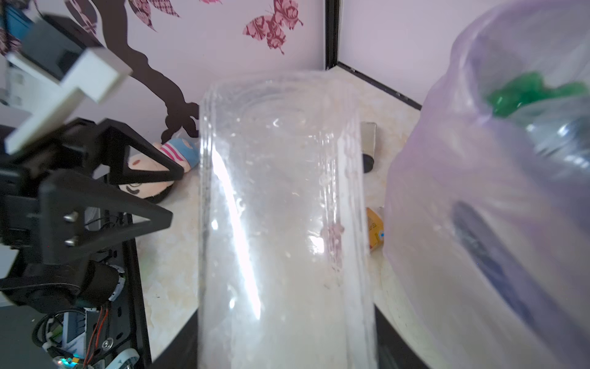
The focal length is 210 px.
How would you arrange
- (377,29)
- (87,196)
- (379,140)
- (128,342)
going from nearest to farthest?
(87,196) < (128,342) < (379,140) < (377,29)

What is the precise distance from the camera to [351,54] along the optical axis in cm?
65.2

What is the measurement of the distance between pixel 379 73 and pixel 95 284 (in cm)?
77.2

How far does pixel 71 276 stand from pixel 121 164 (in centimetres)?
19.1

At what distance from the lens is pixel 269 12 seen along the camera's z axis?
53.4 cm

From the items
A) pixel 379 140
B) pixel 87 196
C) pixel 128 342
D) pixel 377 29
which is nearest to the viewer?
pixel 87 196

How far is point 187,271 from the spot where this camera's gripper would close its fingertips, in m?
0.358

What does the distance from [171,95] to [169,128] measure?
3.53 inches

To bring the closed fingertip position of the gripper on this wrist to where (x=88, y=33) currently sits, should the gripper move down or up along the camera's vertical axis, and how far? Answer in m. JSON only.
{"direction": "up", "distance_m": 0.144}

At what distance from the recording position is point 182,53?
1.605ft

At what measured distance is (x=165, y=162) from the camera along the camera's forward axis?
0.794 feet

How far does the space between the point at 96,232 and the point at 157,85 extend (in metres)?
0.452

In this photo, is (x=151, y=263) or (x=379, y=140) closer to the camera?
(x=151, y=263)

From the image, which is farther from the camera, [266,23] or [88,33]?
[266,23]

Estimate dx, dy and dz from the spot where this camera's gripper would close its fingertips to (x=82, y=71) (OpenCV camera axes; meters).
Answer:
(-0.139, -0.117, 0.044)

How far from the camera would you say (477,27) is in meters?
0.121

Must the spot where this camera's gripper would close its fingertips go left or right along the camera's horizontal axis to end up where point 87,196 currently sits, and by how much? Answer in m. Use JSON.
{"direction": "left", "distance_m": 0.136}

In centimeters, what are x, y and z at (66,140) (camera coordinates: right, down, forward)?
(-18.1, -2.8, 16.9)

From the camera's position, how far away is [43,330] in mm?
346

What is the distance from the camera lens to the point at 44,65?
0.435 ft

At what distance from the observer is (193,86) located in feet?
1.792

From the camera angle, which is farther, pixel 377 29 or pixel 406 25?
pixel 377 29

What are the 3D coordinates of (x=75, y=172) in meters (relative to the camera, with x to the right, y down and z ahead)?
(-0.148, -0.004, 0.144)

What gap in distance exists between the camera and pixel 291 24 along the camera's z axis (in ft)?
1.904

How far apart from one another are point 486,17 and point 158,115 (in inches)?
24.60

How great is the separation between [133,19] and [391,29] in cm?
57.7

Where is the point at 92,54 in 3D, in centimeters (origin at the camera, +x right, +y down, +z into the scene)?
(-13.0, -7.6, 13.7)
